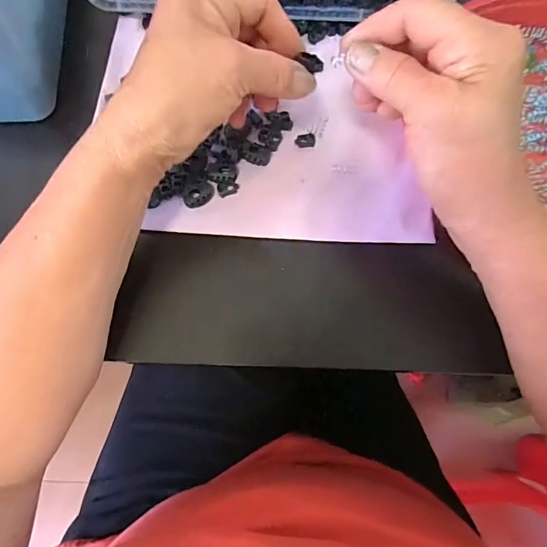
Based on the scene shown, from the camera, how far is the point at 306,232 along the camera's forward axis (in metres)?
0.311

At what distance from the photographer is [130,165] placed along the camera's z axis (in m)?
0.222

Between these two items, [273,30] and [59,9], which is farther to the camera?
[59,9]

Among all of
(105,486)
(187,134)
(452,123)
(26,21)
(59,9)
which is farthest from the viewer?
(105,486)

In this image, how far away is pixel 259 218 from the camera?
316 millimetres

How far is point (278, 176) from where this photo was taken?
32.6 centimetres

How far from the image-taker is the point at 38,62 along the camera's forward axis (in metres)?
0.309

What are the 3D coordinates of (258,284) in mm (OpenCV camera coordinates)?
(-11, 8, 330)

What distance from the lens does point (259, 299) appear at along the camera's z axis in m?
0.331

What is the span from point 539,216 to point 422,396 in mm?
984

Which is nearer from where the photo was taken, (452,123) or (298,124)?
(452,123)

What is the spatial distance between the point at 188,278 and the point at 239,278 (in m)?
0.039

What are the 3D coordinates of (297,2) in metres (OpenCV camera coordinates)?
(0.019, -0.217, 0.341)

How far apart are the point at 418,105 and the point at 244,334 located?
201mm

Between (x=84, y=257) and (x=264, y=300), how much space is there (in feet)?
0.465

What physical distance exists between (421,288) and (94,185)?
236 mm

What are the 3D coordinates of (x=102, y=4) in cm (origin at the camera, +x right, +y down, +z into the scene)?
(-14.2, -22.3, 35.3)

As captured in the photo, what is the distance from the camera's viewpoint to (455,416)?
3.438 feet

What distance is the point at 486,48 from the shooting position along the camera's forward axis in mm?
186

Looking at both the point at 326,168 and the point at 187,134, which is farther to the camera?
the point at 326,168

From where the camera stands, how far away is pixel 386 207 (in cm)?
30.9

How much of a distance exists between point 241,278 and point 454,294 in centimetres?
15.8

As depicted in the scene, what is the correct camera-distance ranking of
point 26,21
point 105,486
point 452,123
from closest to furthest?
point 452,123 < point 26,21 < point 105,486
